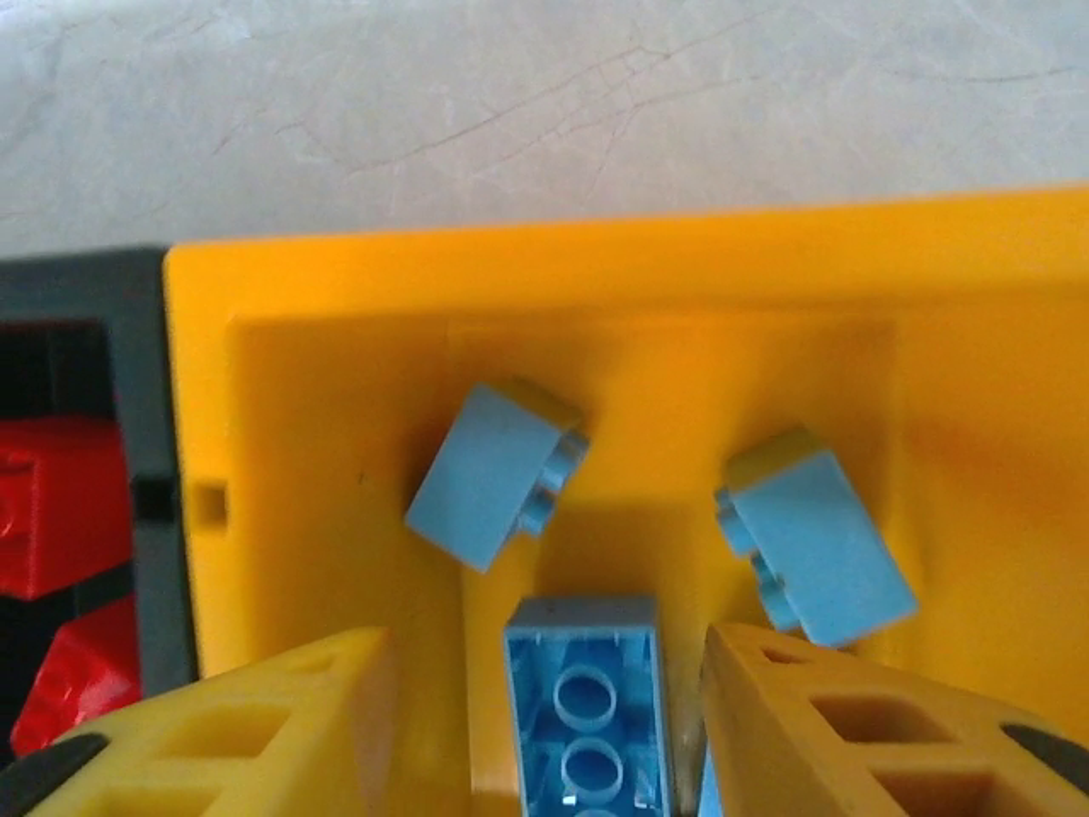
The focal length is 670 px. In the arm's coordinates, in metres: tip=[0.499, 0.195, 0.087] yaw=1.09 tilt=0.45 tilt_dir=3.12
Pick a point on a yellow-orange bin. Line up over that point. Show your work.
Yellow-orange bin: pixel (305, 271)
Going straight down, the gripper lands at: (604, 546)
Offset right in the picture: about -0.026 m
Offset up in the picture: about 0.053 m
Picture right, in the arm's axes = (cos(yaw), sin(yaw)) = (cos(1.09), sin(1.09)) = (0.462, 0.887)
Picture up, in the arm's axes = (-sin(yaw), cos(yaw)) = (-0.887, 0.462)
Move = offset right * picture right + offset up * picture up = -0.026 * (0.462, 0.887) + 0.053 * (-0.887, 0.462) = (-0.059, 0.001) m
New position = tip + move = (0.499, 0.195) + (-0.059, 0.001) = (0.440, 0.196) m
Length of the move = sqrt((-0.059)^2 + 0.001^2) = 0.059 m
Lined up before moving (within 0.02 m)? 0.059 >= 0.02, so no
